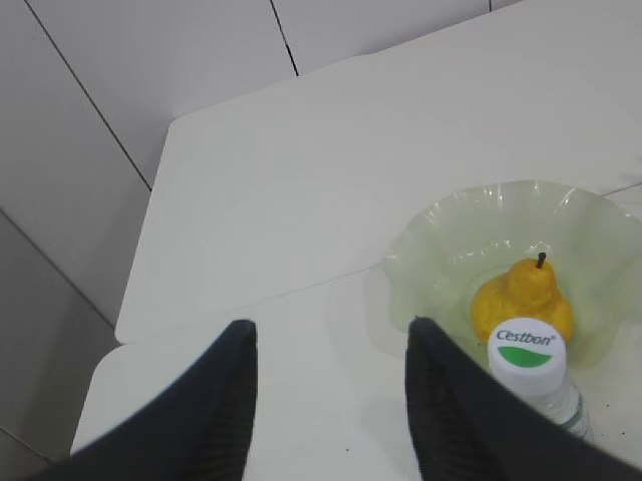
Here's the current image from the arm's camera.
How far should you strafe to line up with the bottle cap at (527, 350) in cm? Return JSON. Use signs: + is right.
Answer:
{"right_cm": 8.6}
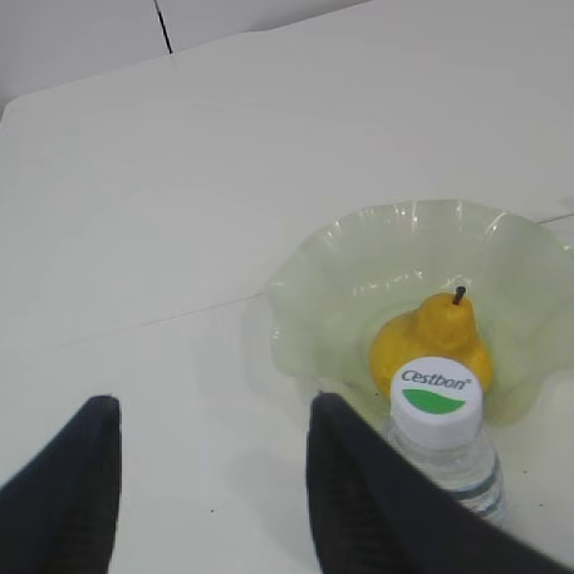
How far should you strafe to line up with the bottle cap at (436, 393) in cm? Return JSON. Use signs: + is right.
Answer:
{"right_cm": 8.3}
